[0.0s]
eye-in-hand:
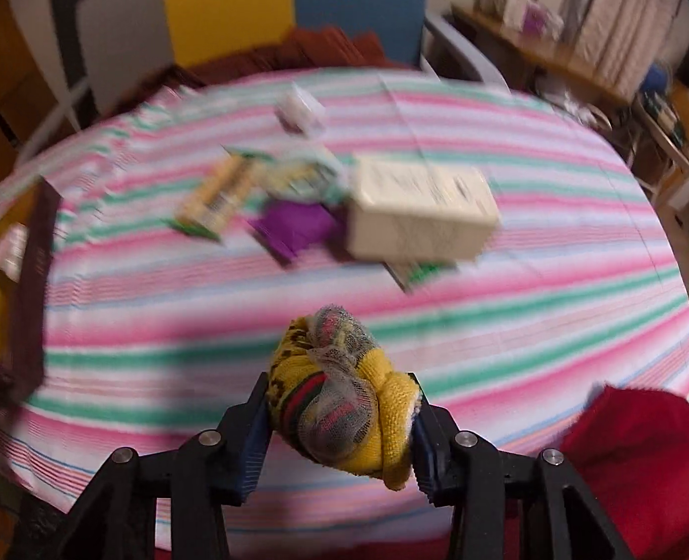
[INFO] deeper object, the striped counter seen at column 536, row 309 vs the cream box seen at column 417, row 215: The striped counter
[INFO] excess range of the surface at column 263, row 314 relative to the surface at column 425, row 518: 69 millimeters
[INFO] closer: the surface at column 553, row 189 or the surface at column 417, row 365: The surface at column 417, row 365
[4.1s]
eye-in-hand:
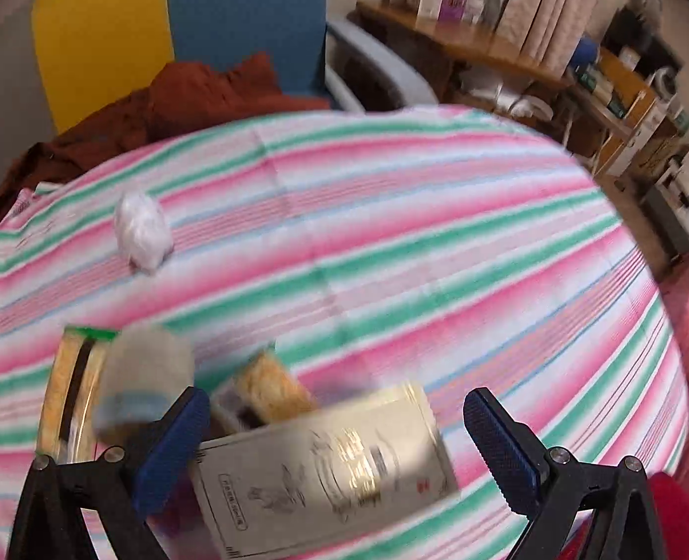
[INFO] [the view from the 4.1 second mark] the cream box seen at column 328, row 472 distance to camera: 92 millimeters
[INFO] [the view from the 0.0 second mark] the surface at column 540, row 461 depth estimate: 61 millimeters
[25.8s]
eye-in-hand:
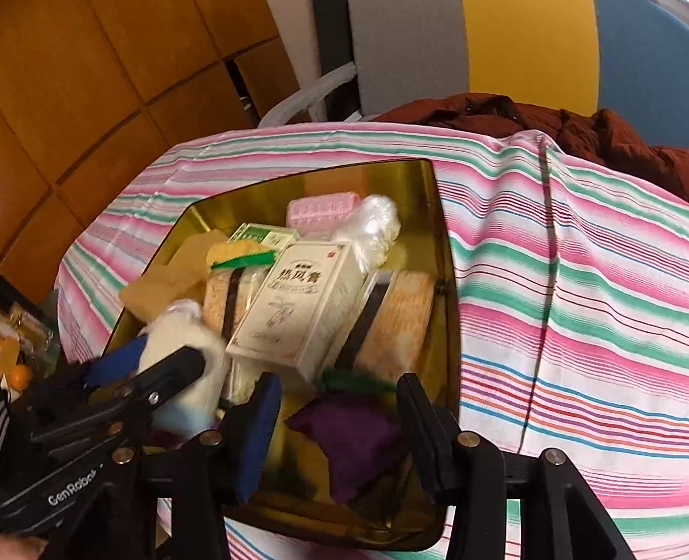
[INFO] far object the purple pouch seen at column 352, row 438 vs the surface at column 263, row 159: The surface at column 263, row 159
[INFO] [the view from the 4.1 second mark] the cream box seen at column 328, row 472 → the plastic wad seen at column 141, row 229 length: 187 millimeters
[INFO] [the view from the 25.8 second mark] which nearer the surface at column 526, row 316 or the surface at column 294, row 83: The surface at column 526, row 316
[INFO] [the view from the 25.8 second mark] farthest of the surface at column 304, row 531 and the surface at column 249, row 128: The surface at column 249, row 128
